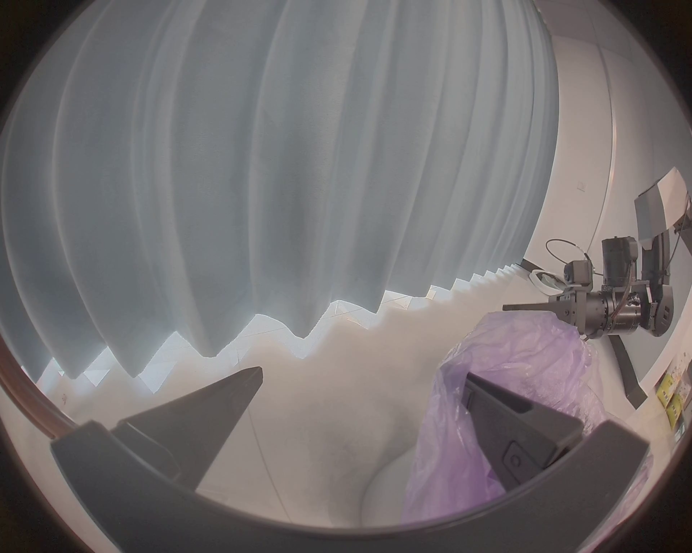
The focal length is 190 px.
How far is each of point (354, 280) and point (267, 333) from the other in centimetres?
24.8

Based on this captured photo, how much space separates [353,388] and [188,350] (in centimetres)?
36.9

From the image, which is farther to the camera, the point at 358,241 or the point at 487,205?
the point at 487,205

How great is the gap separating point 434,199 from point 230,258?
50.0 cm

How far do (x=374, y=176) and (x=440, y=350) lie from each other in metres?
0.469

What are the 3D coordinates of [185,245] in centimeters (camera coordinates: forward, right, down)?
(19.9, -21.0, -4.1)

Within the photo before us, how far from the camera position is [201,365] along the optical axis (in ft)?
0.996

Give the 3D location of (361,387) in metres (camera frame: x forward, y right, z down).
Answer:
(0.342, 0.032, 0.223)

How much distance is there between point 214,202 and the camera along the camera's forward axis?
0.219m

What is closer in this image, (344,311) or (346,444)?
(346,444)

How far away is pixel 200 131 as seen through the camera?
153 mm

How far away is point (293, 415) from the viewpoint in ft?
0.890

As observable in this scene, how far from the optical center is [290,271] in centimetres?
32.8

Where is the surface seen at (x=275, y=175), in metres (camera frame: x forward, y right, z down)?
(0.248, -0.104, -0.151)

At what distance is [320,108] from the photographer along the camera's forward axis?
0.198 metres

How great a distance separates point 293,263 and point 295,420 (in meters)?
0.273

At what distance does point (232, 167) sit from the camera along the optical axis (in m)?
0.222

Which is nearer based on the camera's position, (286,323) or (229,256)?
(229,256)

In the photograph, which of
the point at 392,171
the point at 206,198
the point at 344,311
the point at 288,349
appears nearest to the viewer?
the point at 206,198

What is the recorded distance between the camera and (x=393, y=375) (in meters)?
0.379

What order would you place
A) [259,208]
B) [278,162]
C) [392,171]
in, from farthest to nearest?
[392,171] → [259,208] → [278,162]

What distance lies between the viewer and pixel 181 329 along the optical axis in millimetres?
283

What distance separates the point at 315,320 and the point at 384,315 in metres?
0.239
